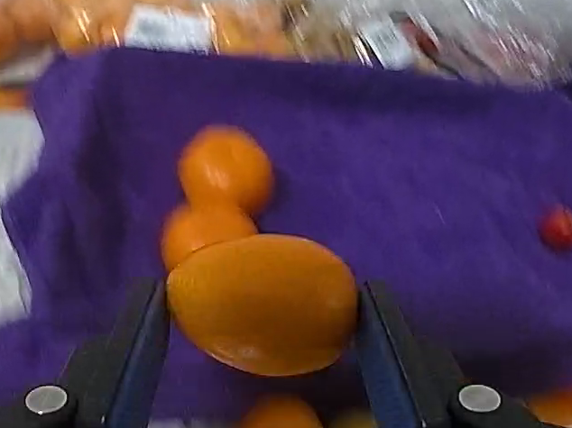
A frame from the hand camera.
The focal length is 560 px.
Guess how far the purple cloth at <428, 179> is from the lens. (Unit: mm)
315 millimetres.
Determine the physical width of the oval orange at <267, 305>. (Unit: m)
0.039 metres.
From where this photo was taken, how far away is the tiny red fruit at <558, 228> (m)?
0.275 metres.
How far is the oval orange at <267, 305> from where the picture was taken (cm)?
10.7 centimetres.
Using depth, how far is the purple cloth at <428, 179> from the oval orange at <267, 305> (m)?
0.230 metres.
